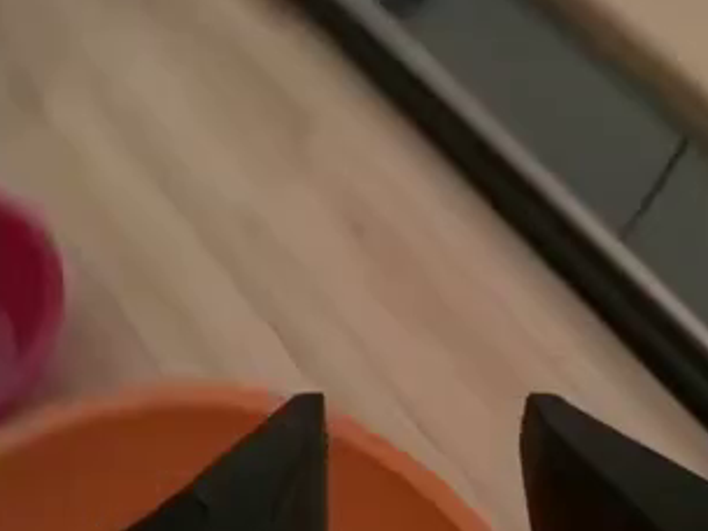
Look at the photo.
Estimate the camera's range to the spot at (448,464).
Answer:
31.7 cm.
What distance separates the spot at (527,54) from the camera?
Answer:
41.6 cm.
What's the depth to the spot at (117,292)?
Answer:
34.2 cm.
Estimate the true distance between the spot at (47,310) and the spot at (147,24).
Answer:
19.7 cm.
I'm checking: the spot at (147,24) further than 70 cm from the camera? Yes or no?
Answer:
No.
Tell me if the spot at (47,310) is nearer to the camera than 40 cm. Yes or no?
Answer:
Yes.
